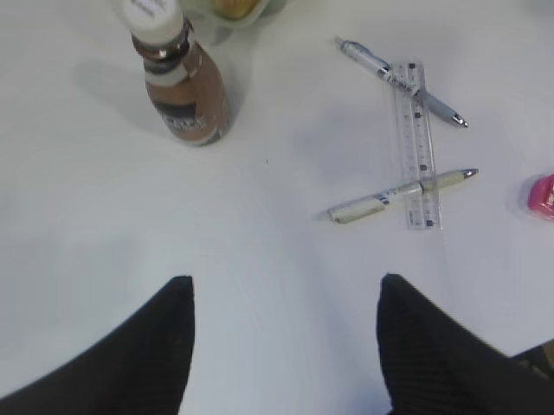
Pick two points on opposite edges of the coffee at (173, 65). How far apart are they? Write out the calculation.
Actual size ≈ 4.5 cm
Endpoints: (145, 78), (206, 52)
Size in pixels = √((206 − 145)² + (78 − 52)²) = 66 px
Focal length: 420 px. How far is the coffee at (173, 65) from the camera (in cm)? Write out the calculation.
Depth = focal length × actual size ÷ size in pixels = 420 × 4.5 ÷ 66 = 28.6 cm
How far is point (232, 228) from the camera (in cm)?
37.4
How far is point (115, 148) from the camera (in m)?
0.392
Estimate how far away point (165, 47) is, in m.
0.255
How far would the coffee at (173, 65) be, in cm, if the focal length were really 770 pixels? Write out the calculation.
Depth = focal length × actual size ÷ size in pixels = 770 × 4.5 ÷ 66 = 52.5 cm
